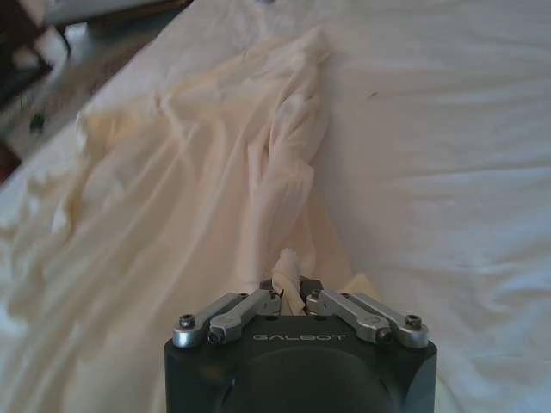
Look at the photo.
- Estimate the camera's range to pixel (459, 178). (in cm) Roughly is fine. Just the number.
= 40
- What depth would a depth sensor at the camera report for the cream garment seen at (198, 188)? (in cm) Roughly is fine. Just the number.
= 50
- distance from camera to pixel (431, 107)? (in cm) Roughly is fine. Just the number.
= 49
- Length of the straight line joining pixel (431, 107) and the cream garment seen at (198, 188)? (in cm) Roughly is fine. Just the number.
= 36
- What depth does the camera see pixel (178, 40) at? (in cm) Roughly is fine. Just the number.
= 93
